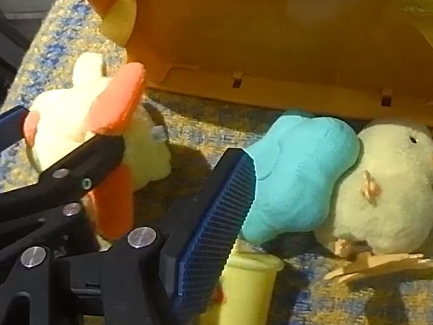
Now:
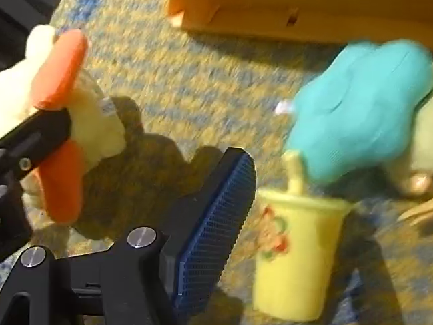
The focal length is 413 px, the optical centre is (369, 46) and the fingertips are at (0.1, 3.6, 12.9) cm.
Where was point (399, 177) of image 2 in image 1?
[325, 240]
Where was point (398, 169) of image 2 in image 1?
[323, 234]
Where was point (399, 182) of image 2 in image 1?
[325, 245]
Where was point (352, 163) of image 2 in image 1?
[279, 229]
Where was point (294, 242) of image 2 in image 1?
[231, 295]
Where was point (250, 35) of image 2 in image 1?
[199, 95]
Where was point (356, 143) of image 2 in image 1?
[279, 215]
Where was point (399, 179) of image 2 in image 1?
[325, 242]
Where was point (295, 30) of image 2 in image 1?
[240, 93]
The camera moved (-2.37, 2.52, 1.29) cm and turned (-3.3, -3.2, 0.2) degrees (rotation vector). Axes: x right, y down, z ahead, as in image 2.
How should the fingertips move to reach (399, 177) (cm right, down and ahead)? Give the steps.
Match in image 1: (325, 240)
Lens distortion: too large to triangulate
Depth by eye ≈ 17.4 cm
Right of the camera ≈ 1.3 cm
Down from the camera ≈ 5.7 cm
From the fingertips = (right, down, depth) - fingertips = (1.3, 5.7, 17.4) - (0.1, 3.6, 12.9) = (1.2, 2.1, 4.5) cm
Between the fingers? no
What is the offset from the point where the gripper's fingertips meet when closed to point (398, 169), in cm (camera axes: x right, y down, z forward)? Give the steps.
Match in image 1: (323, 234)
Lens distortion: too large to triangulate
Depth by eye ≈ 17.3 cm
Right of the camera ≈ 1.3 cm
Down from the camera ≈ 5.3 cm
From the fingertips = (right, down, depth) - fingertips = (1.3, 5.3, 17.3) - (0.1, 3.6, 12.9) = (1.2, 1.7, 4.4) cm
Between the fingers? no
